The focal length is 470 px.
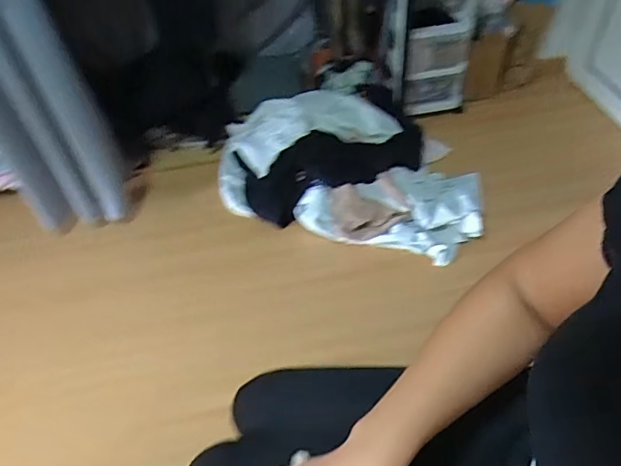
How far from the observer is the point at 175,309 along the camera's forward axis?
1.270m

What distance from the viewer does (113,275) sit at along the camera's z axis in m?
1.424

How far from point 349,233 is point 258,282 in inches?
11.09

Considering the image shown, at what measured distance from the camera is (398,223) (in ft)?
4.284

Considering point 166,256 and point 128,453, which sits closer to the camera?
point 128,453

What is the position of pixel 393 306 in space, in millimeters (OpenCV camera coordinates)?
(208, 184, 1180)

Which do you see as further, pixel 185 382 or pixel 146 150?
pixel 146 150

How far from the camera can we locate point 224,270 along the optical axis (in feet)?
4.409

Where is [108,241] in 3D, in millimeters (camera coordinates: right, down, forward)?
(-621, 25, 1473)

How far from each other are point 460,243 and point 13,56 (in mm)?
1226

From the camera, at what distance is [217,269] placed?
4.426 feet

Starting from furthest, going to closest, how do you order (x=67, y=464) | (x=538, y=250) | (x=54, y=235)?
(x=54, y=235) → (x=67, y=464) → (x=538, y=250)

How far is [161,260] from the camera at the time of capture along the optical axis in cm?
142.7

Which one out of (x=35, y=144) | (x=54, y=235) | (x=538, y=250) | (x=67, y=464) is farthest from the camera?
(x=54, y=235)

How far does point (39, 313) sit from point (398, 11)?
4.441ft

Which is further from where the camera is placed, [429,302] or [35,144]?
[35,144]

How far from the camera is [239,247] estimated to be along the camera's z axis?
4.633 ft

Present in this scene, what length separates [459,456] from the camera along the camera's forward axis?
1.521 ft

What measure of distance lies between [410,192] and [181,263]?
0.700 meters

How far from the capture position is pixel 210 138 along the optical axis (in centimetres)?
160.4

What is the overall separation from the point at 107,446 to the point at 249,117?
1000 mm

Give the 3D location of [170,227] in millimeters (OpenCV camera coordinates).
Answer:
(-440, -18, 1496)

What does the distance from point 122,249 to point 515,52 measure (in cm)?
143.6
